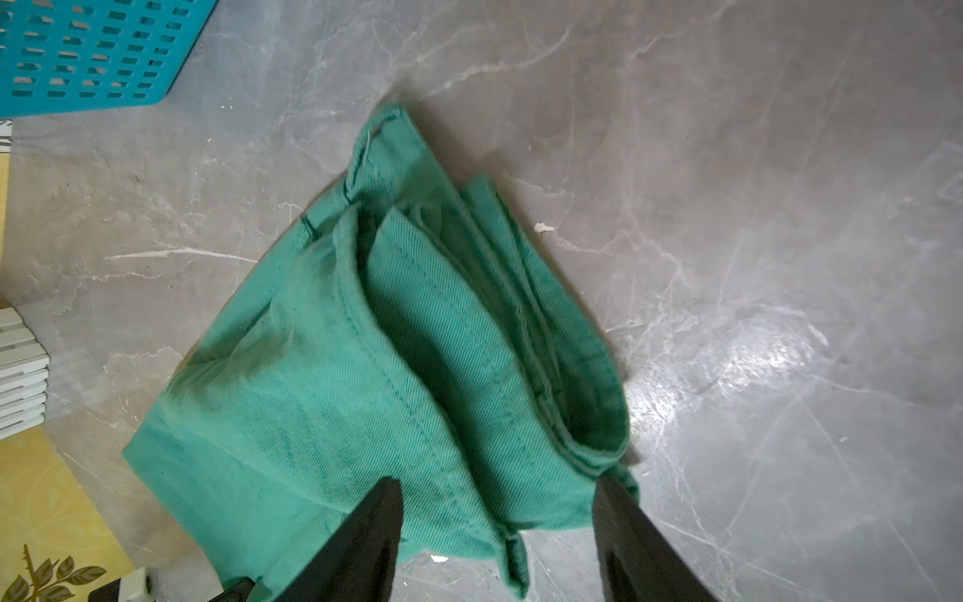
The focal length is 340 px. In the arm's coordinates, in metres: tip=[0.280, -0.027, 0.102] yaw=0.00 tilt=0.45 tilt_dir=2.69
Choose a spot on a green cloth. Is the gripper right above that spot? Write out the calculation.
Green cloth: at (372, 339)
Going straight down, the gripper lands at: (554, 368)
Gap right in the picture ≈ -0.075 m
Gap up in the picture ≈ 0.017 m
Picture right, in the arm's axes = (cos(yaw), sin(yaw)) = (cos(0.00), sin(0.00)) = (1.000, 0.000)
Picture up, in the arm's axes = (-sin(yaw), cos(yaw)) = (0.000, 1.000)
Move = gap right × picture right + gap up × picture up = -0.075 × (1.000, 0.000) + 0.017 × (0.000, 1.000) = (-0.075, 0.017) m
Target = tip + move = (0.280, -0.027) + (-0.075, 0.017) = (0.205, -0.010) m
Length of the move = √((-0.075)² + 0.017²) = 0.077 m
Lined up (within 0.02 m)? 0.077 ≥ 0.02, so no
